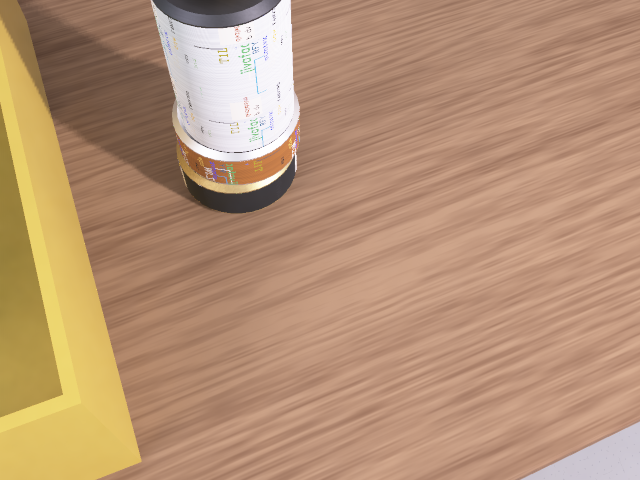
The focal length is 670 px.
What depth would a depth sensor at the camera report for the spot at (235, 48)? (Unit: m) A rough figure will do. Around 0.35 metres.
So which is further, the spot at (550, 337) or the spot at (42, 469)? The more distant is the spot at (550, 337).
The spot at (132, 189): less than 0.7 metres from camera? Yep
What's the depth to the spot at (217, 143)? (Unit: m) A rough figure will do. Close to 0.41 metres.
how far between the spot at (42, 469) and the spot at (132, 189)
(Unit: m) A rough figure will do. Straight line: 0.22 metres.
